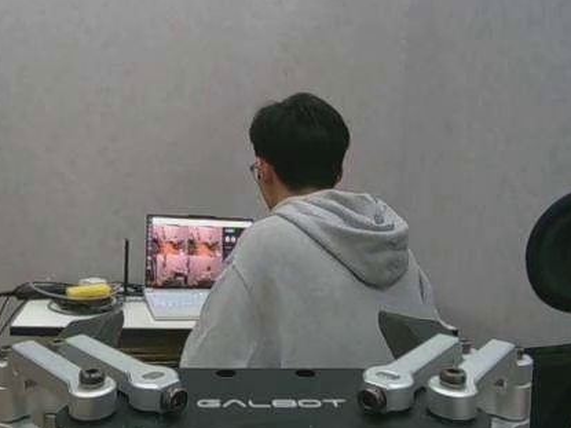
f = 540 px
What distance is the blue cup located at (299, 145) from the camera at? can't see any blue cup
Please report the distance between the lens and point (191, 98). approx. 1.8 metres
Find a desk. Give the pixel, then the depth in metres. (160, 339), 1.4 metres
